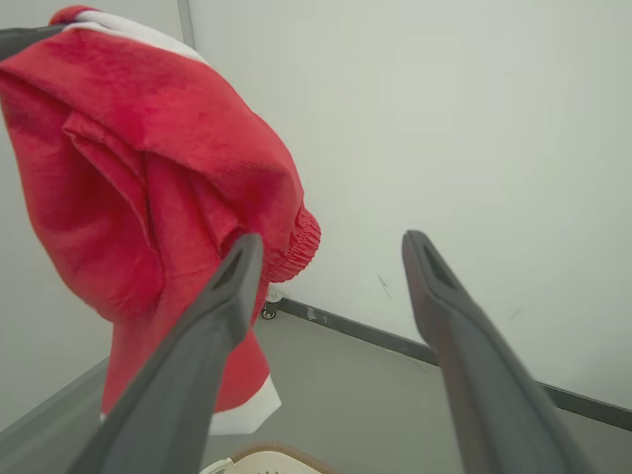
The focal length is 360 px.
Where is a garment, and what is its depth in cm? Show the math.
Position in the image: (140, 152)
Edge pixels: (50, 258), (295, 166)
Apparent span = sqrt((295 - 50)**2 + (258 - 166)**2) = 262 px
Real span ~ 10.4 cm
Depth = focal length * real span / apparent span = 360 * 10.4 / 262 = 14.3 cm
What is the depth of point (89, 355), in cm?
72.8
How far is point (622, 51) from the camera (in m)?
0.438
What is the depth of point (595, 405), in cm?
65.1
